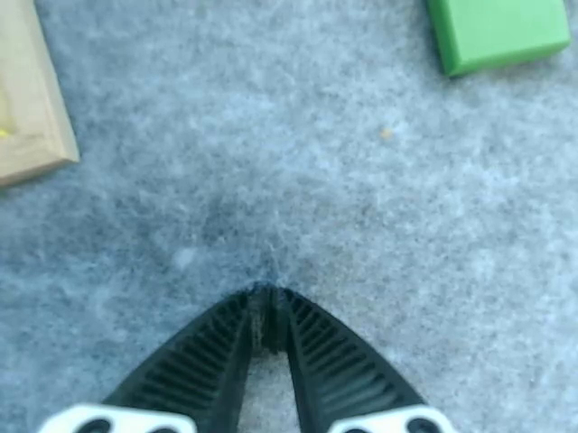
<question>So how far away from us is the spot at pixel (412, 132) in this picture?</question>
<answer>12.7 cm</answer>
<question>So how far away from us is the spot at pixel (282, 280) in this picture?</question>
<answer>12.5 cm</answer>
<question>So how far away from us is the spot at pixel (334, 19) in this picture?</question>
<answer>12.5 cm</answer>
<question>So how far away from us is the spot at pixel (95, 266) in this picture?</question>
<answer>11.9 cm</answer>
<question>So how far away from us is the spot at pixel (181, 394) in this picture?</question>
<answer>8.2 cm</answer>
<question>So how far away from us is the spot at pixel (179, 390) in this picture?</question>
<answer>8.3 cm</answer>
